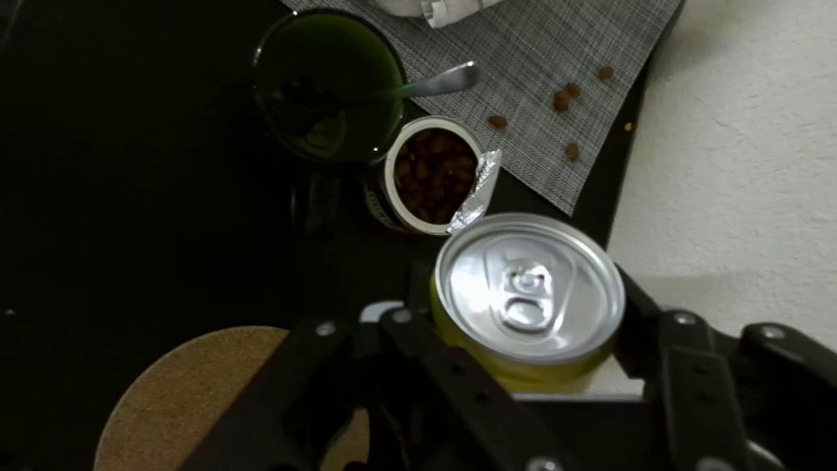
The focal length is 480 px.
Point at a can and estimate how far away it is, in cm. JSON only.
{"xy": [527, 290], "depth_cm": 14.3}
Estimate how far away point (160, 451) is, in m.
0.322
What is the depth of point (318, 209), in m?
0.285
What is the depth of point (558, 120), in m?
0.465
